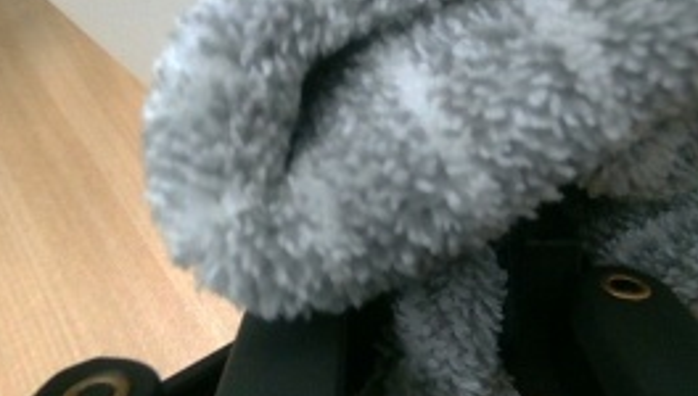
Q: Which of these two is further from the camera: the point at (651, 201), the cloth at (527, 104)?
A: That's the point at (651, 201).
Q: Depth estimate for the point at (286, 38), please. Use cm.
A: About 6.8 centimeters.
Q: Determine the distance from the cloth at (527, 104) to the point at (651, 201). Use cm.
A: That's roughly 3.8 centimeters.
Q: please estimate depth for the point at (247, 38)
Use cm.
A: Somewhere near 6.7 centimeters.
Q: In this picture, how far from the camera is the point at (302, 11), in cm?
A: 6.8 centimeters or so.
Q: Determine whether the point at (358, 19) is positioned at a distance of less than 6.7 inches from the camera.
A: Yep.
